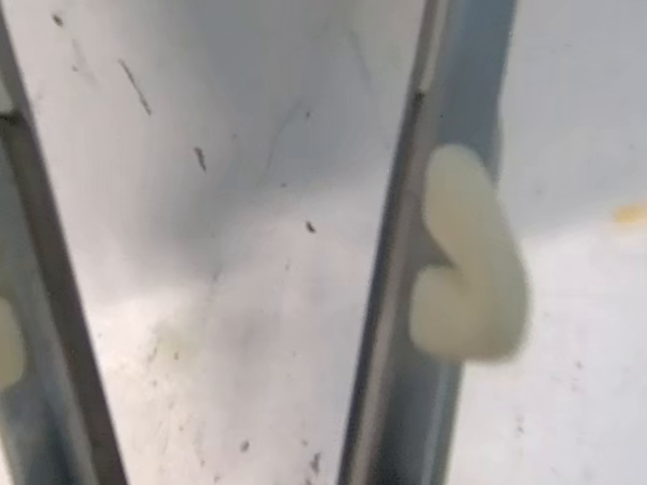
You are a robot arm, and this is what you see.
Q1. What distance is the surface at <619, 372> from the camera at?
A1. 14.4cm.

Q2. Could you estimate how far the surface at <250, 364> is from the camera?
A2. 12.9cm.

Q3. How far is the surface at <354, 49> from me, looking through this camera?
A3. 10.9cm.

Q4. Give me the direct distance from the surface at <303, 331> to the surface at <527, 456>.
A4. 5.4cm.

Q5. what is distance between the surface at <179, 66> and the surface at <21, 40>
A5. 2.5cm.

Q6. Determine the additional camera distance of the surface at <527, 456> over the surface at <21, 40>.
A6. 5.1cm.

